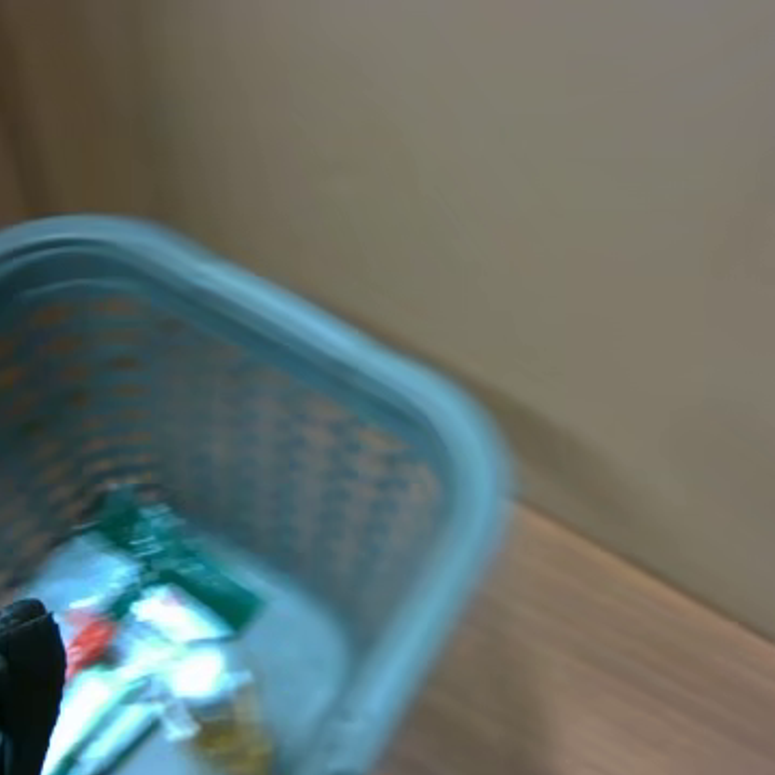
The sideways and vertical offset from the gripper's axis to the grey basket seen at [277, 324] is 77 mm to the left and 55 mm down.
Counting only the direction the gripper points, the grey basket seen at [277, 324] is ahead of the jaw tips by 265 mm.
